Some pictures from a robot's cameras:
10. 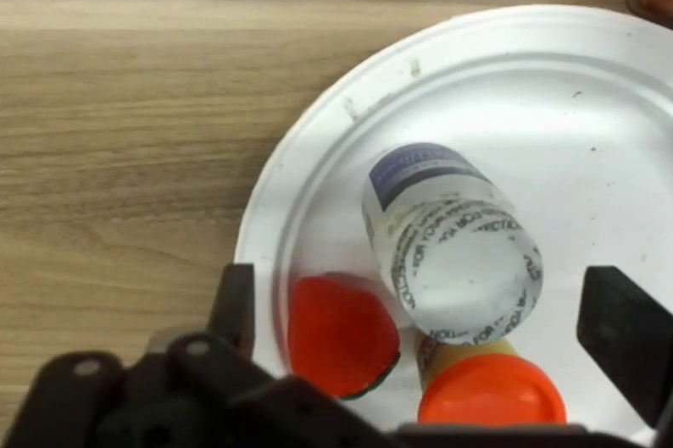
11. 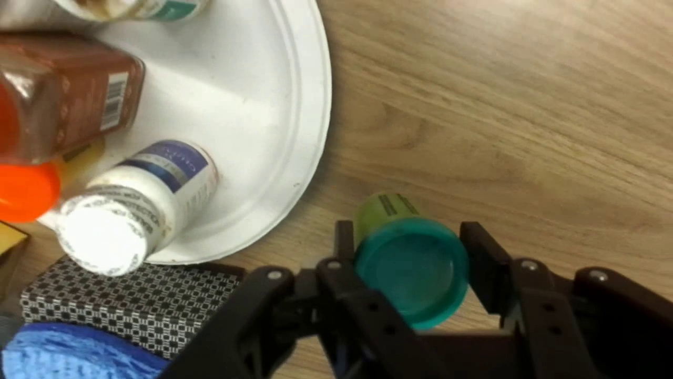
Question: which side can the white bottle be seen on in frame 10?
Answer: Right

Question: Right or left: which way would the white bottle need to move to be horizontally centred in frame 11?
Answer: Right

